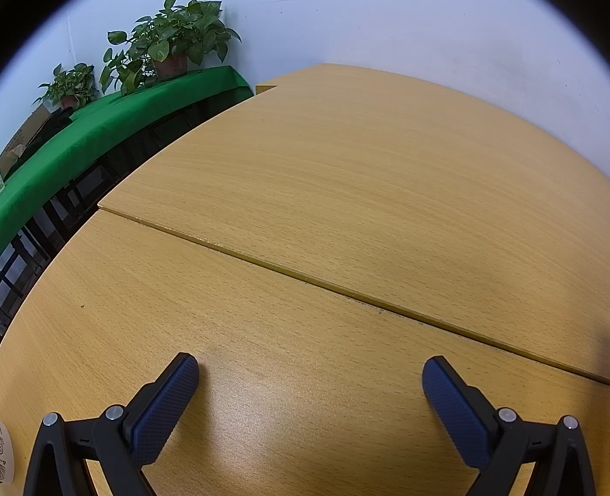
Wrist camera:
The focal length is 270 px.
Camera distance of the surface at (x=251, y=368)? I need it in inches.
The camera is 4.1 in from the surface at (x=251, y=368).

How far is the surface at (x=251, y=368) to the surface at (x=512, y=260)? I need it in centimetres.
17.6 cm

